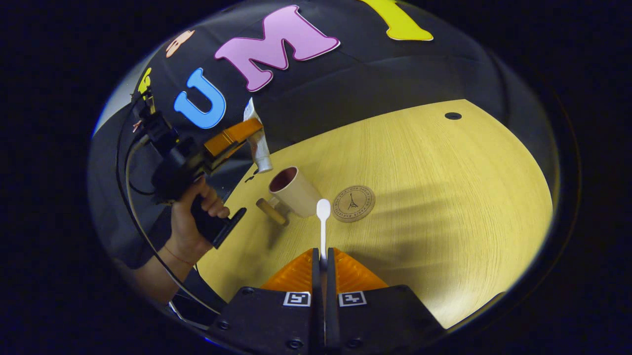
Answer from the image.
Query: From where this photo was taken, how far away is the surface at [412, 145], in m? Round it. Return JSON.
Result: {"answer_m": 0.32}
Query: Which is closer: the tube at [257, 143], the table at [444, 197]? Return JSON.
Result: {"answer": "table"}
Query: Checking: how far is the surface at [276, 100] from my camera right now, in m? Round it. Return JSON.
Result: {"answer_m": 0.51}
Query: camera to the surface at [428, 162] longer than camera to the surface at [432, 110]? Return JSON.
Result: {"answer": false}
